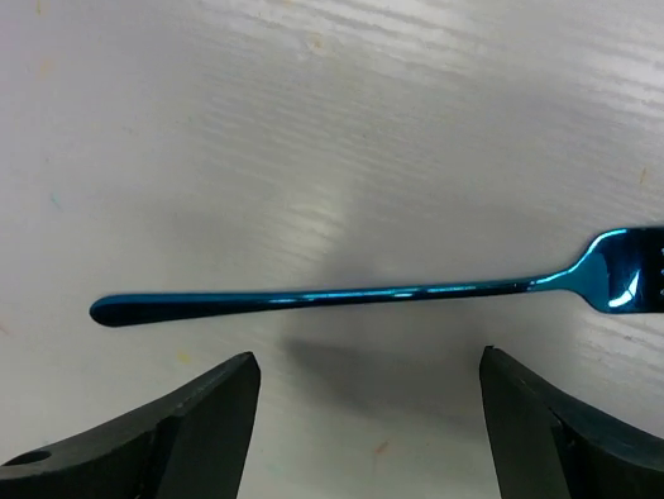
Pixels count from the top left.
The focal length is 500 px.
The glossy blue metal fork sits 77mm from the gripper's fingertips.
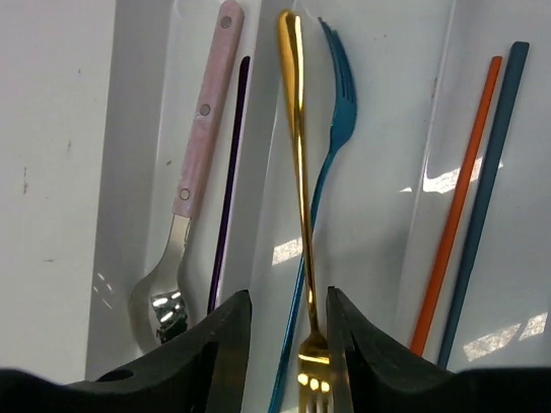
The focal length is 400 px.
The glossy blue metal fork sits 96mm from the gripper's fingertips.
